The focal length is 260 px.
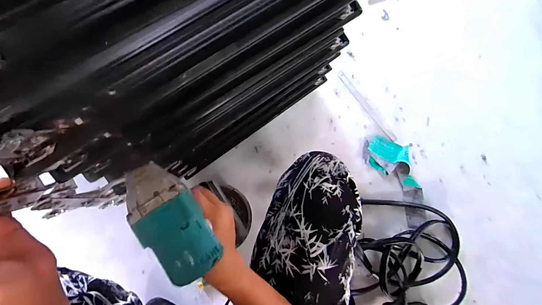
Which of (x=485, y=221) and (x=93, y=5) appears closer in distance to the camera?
(x=93, y=5)

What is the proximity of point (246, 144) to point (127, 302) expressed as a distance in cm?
46.3

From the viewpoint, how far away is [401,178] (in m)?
0.800

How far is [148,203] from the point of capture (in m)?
0.243

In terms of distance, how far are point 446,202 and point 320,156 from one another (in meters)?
0.539

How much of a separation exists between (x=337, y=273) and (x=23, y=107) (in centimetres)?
46.3

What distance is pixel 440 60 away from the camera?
1.015m

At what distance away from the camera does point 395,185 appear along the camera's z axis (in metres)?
0.808

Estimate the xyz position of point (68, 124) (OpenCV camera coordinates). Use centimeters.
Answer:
(-17.0, -2.4, 21.8)

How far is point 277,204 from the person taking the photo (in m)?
0.515

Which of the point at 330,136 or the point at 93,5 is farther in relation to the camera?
the point at 330,136

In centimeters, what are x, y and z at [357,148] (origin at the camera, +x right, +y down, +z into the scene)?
(27.0, -1.2, 80.9)

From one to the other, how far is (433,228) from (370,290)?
26.7cm

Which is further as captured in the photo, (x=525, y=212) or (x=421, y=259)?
(x=525, y=212)

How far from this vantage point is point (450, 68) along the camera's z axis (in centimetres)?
94.4

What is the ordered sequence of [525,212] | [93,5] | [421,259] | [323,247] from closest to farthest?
[93,5] → [323,247] → [421,259] → [525,212]

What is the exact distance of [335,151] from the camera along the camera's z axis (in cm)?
80.4

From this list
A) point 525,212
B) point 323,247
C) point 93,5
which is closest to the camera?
point 93,5

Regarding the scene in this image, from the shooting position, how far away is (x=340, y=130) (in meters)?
0.811

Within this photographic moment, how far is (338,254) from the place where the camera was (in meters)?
0.458

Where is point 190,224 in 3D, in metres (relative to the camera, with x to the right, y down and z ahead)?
(-0.078, 0.069, 0.250)

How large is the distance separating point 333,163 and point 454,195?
553 millimetres

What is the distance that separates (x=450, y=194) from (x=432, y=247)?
170 mm
